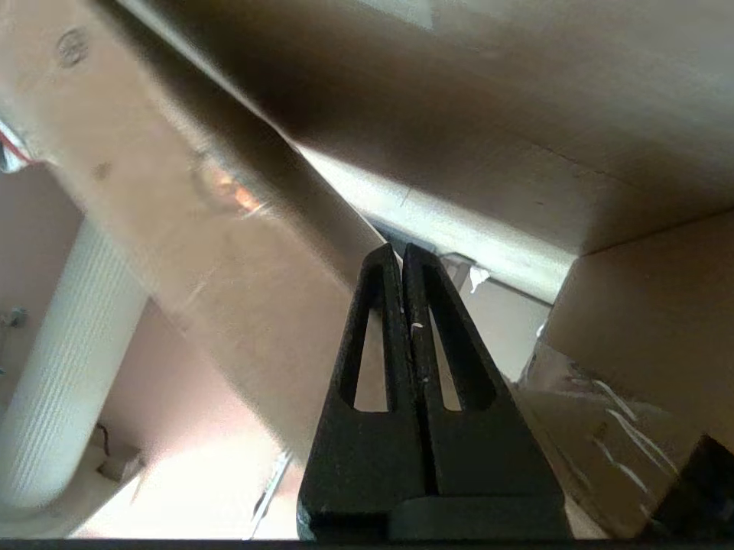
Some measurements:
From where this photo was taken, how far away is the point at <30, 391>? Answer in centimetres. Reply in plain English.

It's roughly 82.9 centimetres from the lens.

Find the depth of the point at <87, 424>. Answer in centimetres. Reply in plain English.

Roughly 94.1 centimetres.

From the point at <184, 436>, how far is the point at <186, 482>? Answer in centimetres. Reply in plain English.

Straight line: 11.8 centimetres.

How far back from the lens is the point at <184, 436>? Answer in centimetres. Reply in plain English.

Close to 117.1 centimetres.

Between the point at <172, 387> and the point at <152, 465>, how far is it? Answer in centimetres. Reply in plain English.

My estimate is 20.9 centimetres.

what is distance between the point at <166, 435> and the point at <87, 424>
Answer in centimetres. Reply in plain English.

Roughly 25.8 centimetres in a straight line.

